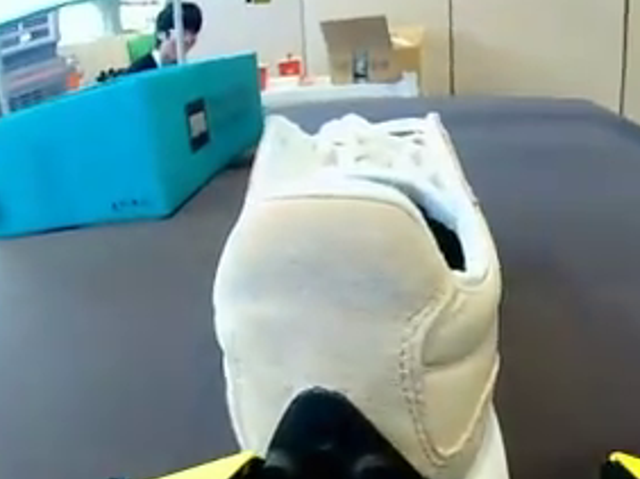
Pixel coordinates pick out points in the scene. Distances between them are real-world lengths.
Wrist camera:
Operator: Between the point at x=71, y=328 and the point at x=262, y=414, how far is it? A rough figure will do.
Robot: around 25 cm
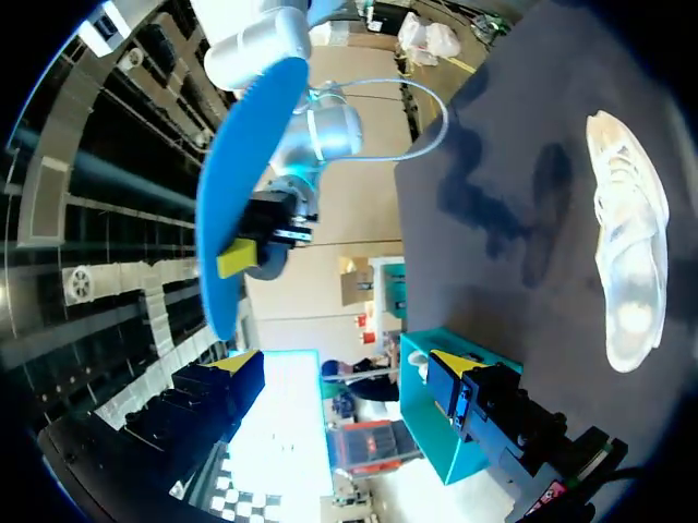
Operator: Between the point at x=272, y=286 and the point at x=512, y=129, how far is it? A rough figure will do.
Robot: around 228 cm
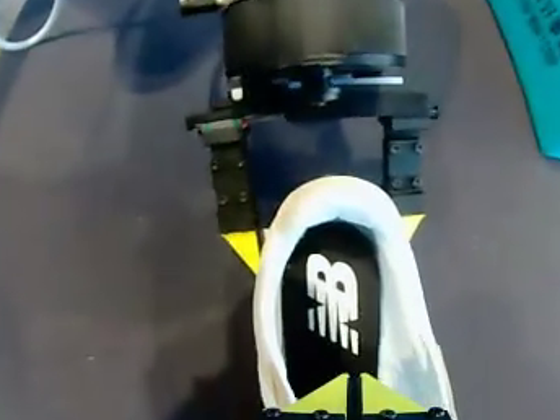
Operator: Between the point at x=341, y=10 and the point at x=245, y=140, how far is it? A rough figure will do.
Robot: around 11 cm
